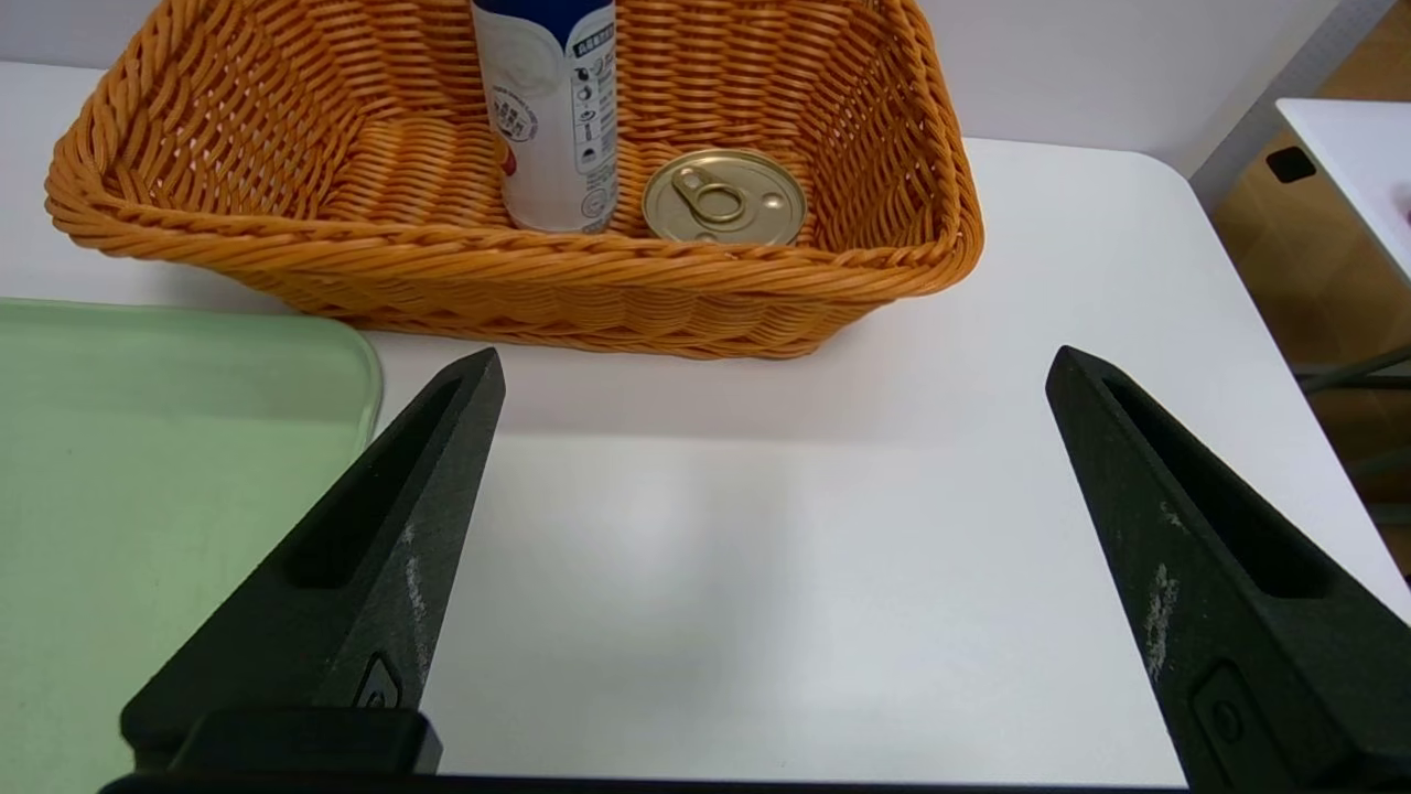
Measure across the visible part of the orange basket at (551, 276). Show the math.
True size ~ 29.8 cm
Edge pixels: (46, 179), (972, 179)
Size in pixels = 972 - 46 = 926 px
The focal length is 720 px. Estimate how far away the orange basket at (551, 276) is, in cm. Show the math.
Depth = focal length * true size / size in pixels = 720 * 29.8 / 926 = 23.2 cm
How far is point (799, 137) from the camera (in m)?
0.366
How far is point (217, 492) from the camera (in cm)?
26.0
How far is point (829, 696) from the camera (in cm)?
24.3
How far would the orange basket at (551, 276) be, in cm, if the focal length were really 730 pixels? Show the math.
Depth = focal length * true size / size in pixels = 730 * 29.8 / 926 = 23.5 cm
